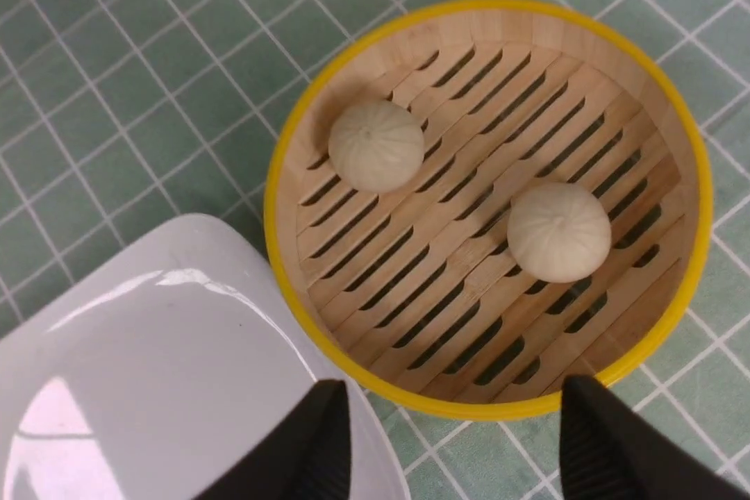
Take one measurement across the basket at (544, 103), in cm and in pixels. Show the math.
Real size ≈ 22.8 cm
Opposite edges: (265, 210), (710, 210)
Apparent size = 710 − 265 = 445 px
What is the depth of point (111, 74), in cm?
46.8
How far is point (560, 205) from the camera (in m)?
0.320
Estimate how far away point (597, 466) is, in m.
0.096
